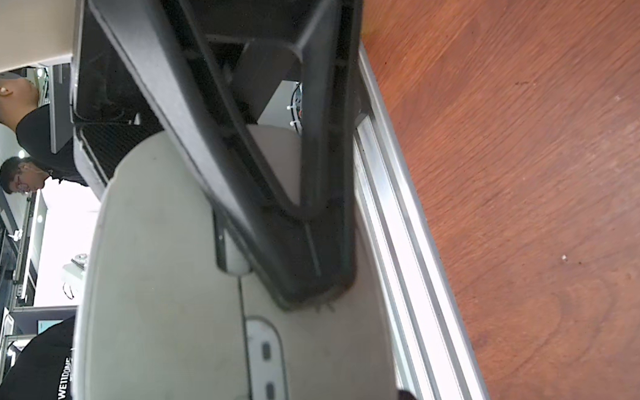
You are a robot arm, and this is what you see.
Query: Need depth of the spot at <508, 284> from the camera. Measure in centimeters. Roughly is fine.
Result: 29cm
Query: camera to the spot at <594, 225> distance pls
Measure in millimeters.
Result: 244mm
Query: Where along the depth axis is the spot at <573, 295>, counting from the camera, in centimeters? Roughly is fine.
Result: 26cm
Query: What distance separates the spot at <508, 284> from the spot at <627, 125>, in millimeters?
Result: 107mm
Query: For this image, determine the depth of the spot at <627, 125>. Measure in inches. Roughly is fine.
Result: 9in
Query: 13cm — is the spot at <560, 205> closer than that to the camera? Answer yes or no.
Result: no
